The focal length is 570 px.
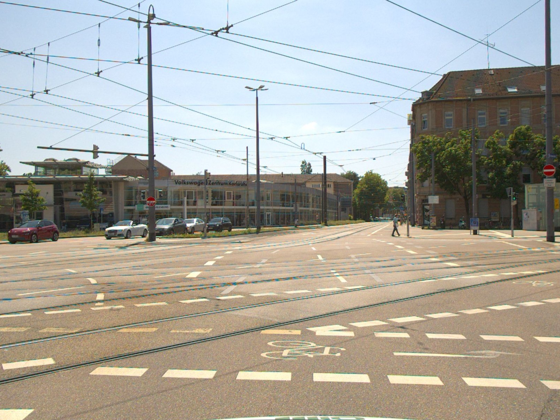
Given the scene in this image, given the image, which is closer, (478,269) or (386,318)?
(386,318)

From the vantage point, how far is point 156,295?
34.7 feet

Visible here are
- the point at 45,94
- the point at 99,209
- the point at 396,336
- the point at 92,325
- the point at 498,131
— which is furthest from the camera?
the point at 99,209

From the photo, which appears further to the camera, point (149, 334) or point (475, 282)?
point (475, 282)

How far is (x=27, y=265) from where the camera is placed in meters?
18.5

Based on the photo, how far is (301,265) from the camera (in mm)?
17041

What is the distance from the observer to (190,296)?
10.2 meters

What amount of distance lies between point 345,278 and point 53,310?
21.2 ft

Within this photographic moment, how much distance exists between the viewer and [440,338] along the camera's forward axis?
22.0ft

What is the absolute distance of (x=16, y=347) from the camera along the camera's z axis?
6.34 m

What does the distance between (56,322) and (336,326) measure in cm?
384

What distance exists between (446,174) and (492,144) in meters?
5.87

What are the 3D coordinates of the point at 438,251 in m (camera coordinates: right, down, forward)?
(6.32, 1.59, 22.44)

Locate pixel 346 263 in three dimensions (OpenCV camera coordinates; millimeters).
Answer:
(2049, 1564, 17403)

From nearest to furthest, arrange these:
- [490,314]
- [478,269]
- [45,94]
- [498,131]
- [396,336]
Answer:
[396,336], [490,314], [478,269], [45,94], [498,131]

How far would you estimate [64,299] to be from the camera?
10.1 m

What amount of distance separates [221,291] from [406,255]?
1106 centimetres

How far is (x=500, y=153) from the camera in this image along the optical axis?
200 ft

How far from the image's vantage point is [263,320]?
7835 millimetres

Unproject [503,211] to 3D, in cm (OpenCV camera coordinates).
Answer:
(2797, 17, 7042)

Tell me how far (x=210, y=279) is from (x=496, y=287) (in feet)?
20.4

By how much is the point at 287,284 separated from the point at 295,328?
4653mm

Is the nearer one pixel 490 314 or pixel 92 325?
pixel 92 325
